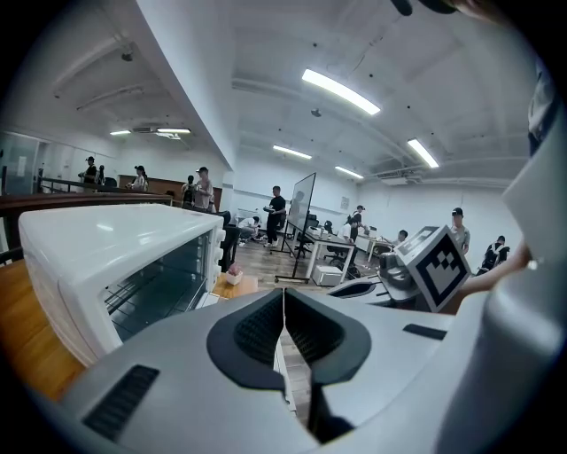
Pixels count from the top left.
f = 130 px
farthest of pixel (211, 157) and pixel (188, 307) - Pixel (211, 157)
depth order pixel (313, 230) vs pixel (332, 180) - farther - Pixel (332, 180)
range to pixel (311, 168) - 16.7 ft
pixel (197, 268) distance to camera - 1.2 ft
